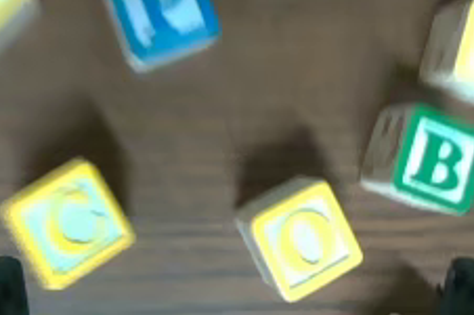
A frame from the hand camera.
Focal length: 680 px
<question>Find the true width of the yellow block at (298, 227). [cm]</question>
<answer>around 2.9 cm</answer>
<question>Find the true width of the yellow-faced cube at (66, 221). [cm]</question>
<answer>around 3.1 cm</answer>
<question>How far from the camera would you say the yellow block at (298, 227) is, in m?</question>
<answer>around 0.223 m</answer>
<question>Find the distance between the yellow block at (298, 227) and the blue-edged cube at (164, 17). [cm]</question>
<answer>around 8.2 cm</answer>
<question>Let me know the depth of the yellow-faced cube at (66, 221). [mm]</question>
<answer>around 211 mm</answer>
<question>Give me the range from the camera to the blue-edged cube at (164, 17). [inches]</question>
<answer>around 8.8 in</answer>
